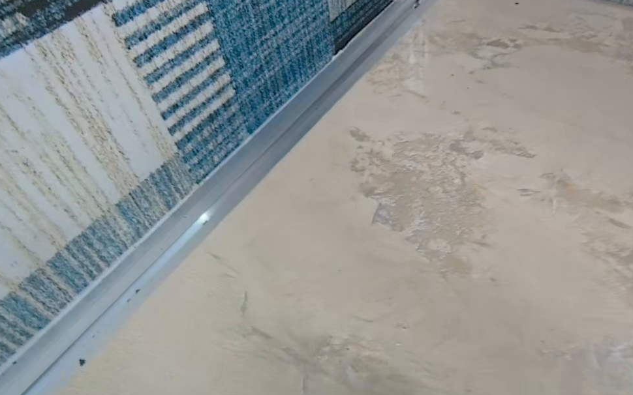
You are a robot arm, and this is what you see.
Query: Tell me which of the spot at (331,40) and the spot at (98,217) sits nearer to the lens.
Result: the spot at (98,217)
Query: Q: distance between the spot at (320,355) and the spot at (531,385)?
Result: 10.9 cm
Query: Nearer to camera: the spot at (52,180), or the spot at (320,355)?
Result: the spot at (320,355)
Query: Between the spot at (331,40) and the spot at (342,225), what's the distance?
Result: 25.9 cm
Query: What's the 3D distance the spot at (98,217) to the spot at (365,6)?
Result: 34.1 cm
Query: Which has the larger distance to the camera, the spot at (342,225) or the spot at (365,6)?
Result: the spot at (365,6)
